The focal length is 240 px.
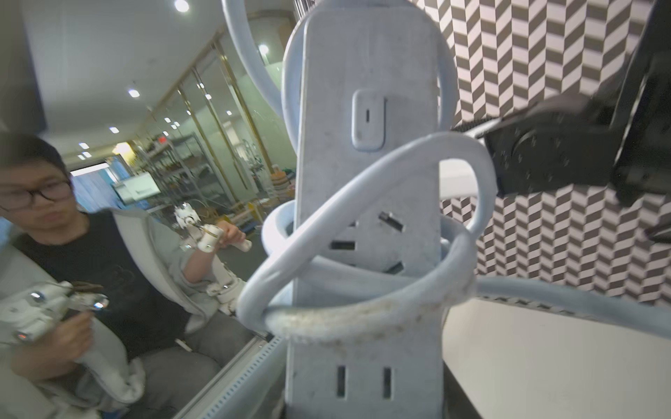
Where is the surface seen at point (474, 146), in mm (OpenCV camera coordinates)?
(38, -19, 69)

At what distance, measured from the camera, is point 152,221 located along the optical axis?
857 millimetres

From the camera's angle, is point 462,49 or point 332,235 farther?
point 462,49

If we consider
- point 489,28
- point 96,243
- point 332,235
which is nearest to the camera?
point 332,235

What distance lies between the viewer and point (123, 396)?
26.36 inches

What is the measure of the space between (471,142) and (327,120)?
0.142ft

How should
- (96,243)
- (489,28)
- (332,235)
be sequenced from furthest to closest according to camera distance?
(96,243) → (489,28) → (332,235)

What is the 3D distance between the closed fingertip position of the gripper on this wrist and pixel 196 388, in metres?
0.854

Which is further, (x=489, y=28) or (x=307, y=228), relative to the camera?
(x=489, y=28)

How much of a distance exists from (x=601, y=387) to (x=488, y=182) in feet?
2.012

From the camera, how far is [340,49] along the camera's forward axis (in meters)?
0.075

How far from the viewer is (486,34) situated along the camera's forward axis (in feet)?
1.413

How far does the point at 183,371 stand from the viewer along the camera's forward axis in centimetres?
75.3

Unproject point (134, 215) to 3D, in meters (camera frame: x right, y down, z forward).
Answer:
(-0.750, -0.001, 0.832)

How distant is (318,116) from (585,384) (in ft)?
2.153

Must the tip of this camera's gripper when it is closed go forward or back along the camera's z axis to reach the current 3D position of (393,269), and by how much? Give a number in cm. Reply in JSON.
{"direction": "back", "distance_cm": 2.7}

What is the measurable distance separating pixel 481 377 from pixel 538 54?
22.99 inches

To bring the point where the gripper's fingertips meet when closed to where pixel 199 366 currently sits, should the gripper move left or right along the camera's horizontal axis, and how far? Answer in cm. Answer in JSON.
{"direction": "left", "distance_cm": 47.6}

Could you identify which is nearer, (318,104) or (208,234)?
(318,104)

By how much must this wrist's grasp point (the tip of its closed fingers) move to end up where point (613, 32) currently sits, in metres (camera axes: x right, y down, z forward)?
(0.396, -0.308, 0.255)

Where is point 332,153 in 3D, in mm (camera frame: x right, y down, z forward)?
(-4, -18, 72)

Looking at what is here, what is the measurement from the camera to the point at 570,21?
0.369 meters

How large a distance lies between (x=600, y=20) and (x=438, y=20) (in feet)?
0.793

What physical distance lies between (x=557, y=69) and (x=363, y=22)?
512 mm

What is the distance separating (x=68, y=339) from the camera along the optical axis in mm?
516

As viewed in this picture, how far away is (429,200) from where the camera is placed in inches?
2.74

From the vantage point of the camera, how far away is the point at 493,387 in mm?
468
